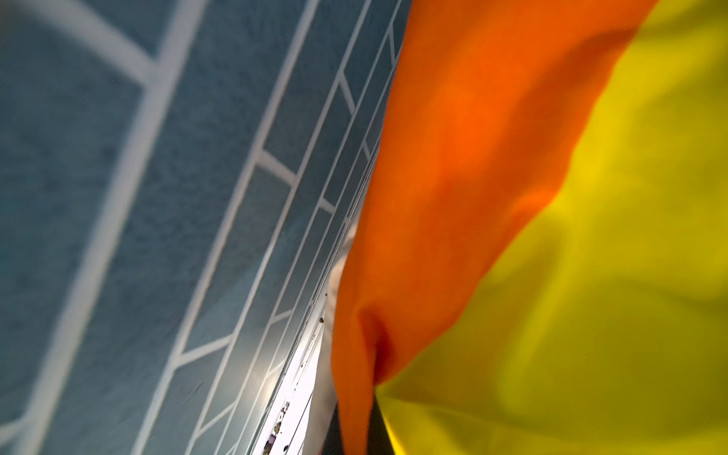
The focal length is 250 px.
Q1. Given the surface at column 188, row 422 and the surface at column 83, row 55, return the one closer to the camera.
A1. the surface at column 83, row 55

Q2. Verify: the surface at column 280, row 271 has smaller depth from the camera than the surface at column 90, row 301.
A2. no

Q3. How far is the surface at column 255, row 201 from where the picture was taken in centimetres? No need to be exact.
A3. approximately 13 cm

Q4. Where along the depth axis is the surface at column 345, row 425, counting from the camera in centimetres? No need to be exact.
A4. approximately 7 cm

